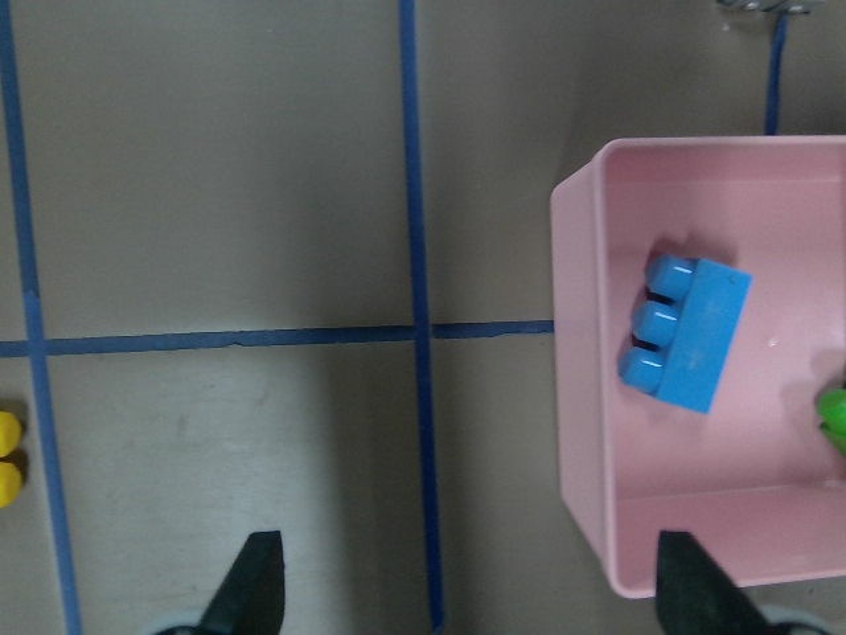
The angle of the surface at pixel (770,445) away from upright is 88 deg.
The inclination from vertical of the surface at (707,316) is 82 deg.
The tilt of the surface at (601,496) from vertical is 1 deg.
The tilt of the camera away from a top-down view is 12 deg.
